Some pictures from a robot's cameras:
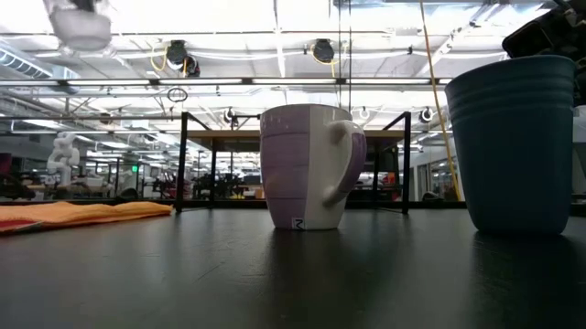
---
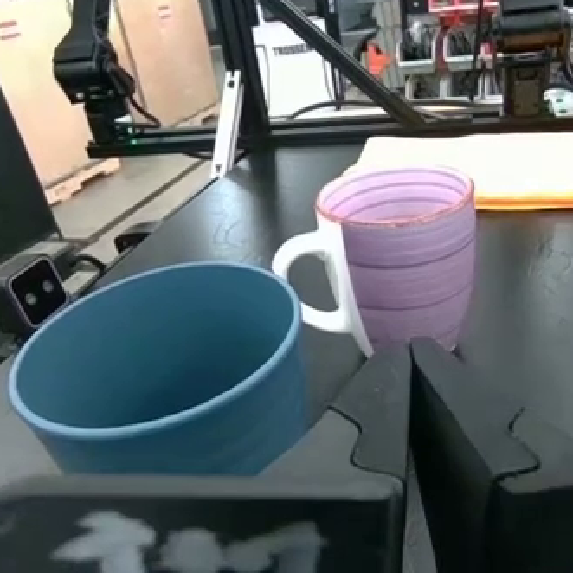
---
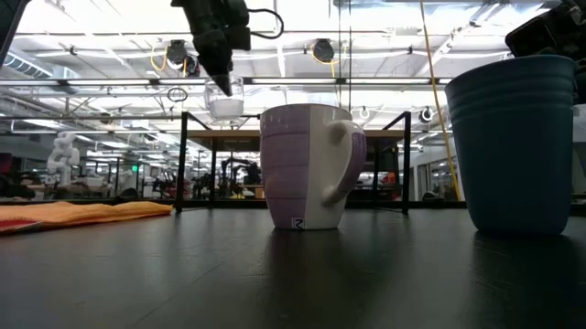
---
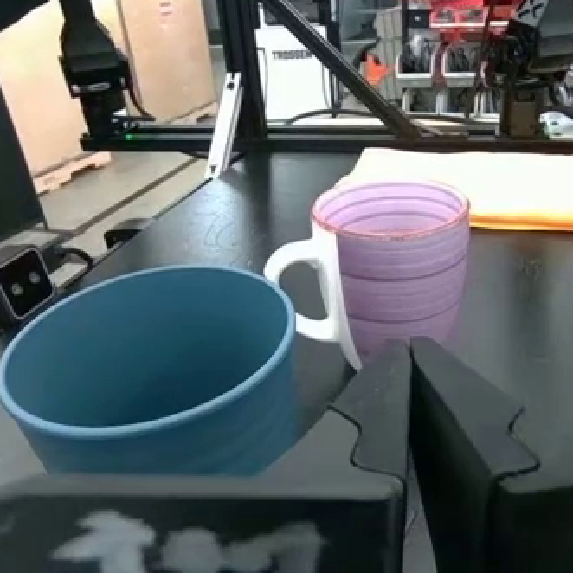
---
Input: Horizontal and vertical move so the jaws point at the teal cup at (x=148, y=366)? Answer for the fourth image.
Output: Left 8.6 centimetres, down 5.3 centimetres.
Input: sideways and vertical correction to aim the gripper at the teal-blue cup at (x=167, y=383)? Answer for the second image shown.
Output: Left 8.0 centimetres, down 6.1 centimetres.
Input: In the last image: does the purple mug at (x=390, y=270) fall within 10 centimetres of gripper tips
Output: No.
